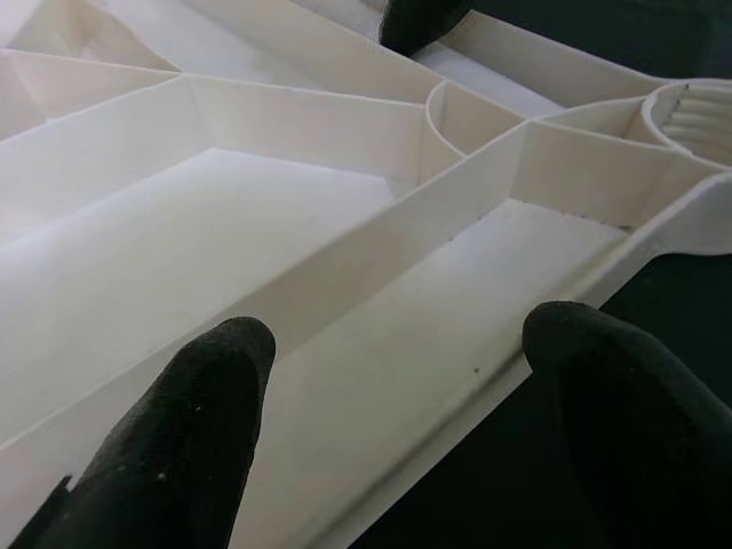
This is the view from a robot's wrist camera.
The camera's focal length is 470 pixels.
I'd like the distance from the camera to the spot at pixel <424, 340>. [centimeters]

Roughly 14.1 centimeters.

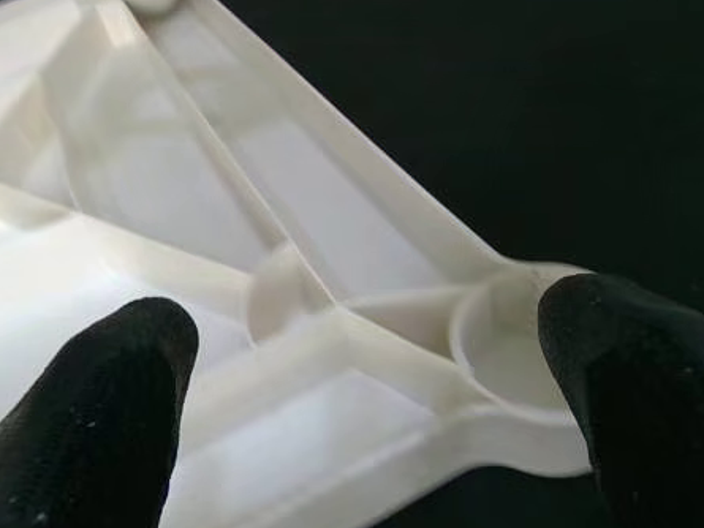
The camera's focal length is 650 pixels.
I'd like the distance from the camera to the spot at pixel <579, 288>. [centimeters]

Roughly 9.2 centimeters.

